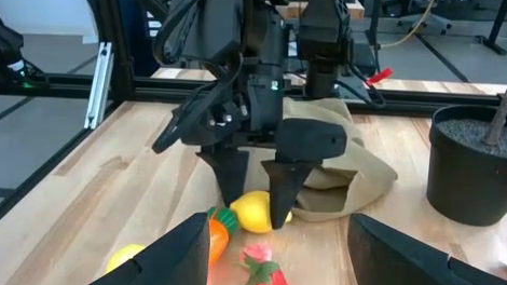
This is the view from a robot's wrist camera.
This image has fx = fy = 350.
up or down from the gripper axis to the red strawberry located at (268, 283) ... down
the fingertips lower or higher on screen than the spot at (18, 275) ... higher
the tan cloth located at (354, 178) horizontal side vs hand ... right
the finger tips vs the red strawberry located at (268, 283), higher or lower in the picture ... higher
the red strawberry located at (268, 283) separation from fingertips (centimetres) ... 19
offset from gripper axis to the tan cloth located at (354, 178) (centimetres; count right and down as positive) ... [9, 8]
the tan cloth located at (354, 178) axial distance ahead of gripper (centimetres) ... 24
